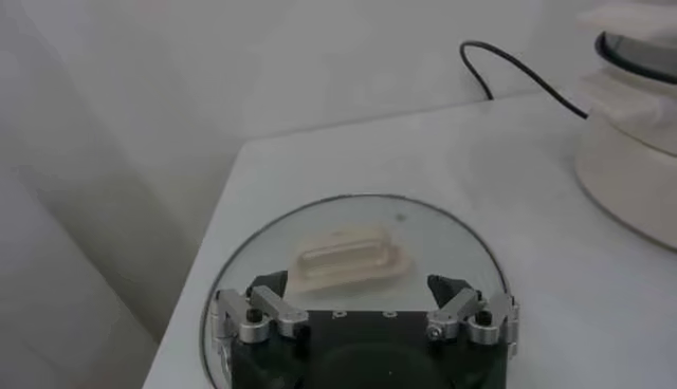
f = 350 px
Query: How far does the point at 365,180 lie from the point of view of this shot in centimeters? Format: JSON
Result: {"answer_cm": 47.0}
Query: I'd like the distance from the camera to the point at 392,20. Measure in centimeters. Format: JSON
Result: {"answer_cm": 53.6}
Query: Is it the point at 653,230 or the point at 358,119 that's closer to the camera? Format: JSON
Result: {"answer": "point at 653,230"}
